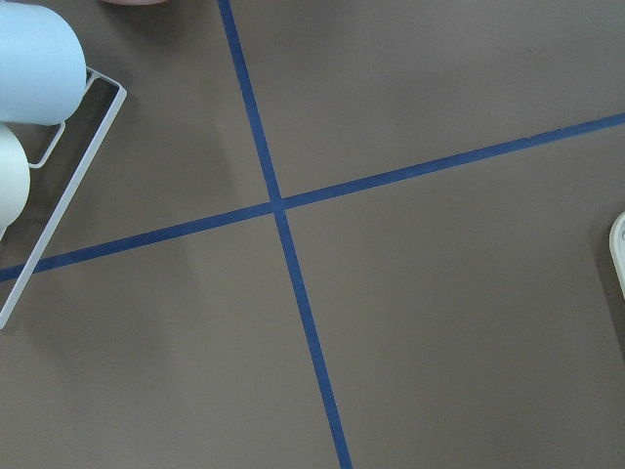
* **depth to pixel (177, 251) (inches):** 15.2
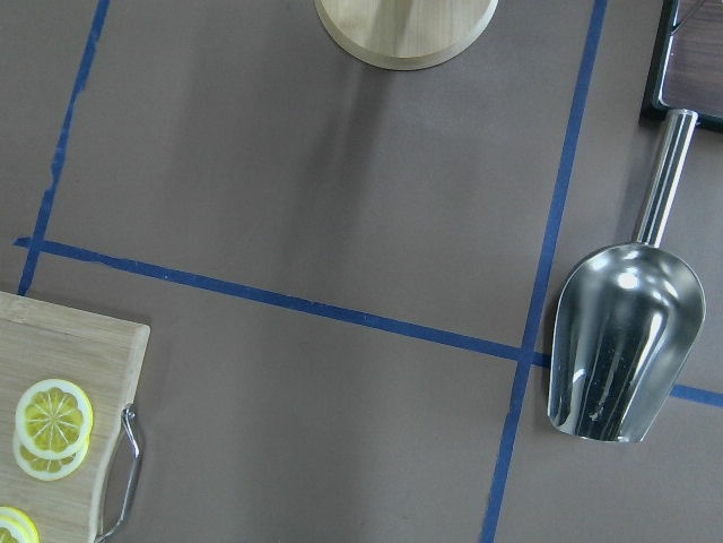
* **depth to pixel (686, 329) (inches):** 13.9
